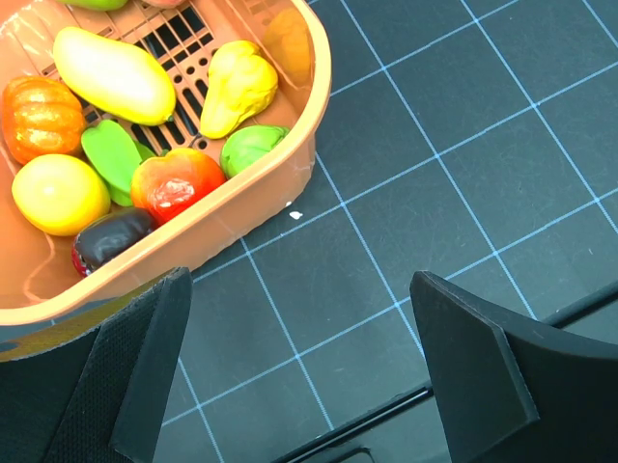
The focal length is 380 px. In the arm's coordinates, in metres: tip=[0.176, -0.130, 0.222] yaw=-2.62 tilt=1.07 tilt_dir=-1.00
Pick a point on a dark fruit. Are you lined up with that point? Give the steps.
Dark fruit: pixel (111, 236)
Where the gripper would land, going straight down: (324, 295)
Error right in the image ~ -0.134 m
Error up in the image ~ 0.036 m
Image right, in the arm's axes = (cos(yaw), sin(yaw)) = (cos(-2.62), sin(-2.62)) = (-0.867, -0.498)
Image up, in the arm's axes = (-sin(yaw), cos(yaw)) = (0.498, -0.867)
Move = error right * image right + error up * image up = -0.134 * (-0.867, -0.498) + 0.036 * (0.498, -0.867) = (0.134, 0.036) m
New position = tip + move = (0.176, -0.130) + (0.134, 0.036) = (0.310, -0.094) m
Length of the move = sqrt(0.134**2 + 0.036**2) = 0.139 m
Lined up (within 0.02 m)? 0.139 >= 0.02, so no
